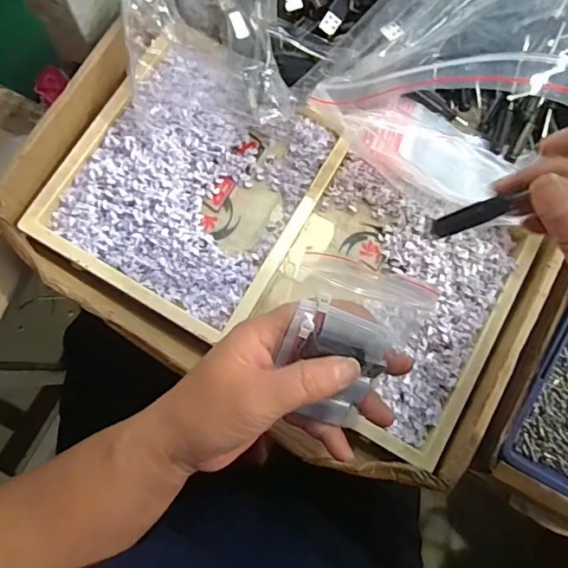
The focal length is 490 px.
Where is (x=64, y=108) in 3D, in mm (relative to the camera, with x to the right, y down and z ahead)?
(-146, -117, 322)

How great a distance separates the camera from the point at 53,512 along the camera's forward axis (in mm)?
266

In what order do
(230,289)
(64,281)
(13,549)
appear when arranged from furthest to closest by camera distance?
1. (230,289)
2. (64,281)
3. (13,549)

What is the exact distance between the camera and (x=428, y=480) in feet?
1.039

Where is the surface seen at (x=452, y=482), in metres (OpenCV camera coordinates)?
(0.103, 0.121, 0.309)

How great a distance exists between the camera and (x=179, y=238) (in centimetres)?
35.2

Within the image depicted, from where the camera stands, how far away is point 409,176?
1.160 ft

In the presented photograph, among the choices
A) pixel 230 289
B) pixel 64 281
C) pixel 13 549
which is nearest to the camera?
pixel 13 549

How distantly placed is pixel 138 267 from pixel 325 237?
0.456ft

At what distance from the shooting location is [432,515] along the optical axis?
3.593 feet

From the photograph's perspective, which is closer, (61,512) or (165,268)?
(61,512)

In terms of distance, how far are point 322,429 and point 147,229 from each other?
0.181 metres

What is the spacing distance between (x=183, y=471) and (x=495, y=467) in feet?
0.620

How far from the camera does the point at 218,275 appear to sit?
0.354 meters

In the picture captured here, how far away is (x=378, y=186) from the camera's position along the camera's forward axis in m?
0.372

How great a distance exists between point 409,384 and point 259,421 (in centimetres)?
14.7

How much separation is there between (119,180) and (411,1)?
23.6 centimetres

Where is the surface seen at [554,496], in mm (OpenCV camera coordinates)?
(166, 130, 312)

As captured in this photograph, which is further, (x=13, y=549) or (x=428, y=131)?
(x=428, y=131)

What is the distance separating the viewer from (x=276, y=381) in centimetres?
23.6

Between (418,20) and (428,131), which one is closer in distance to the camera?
(418,20)

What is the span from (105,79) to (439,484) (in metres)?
0.351

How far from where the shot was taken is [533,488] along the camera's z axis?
313mm
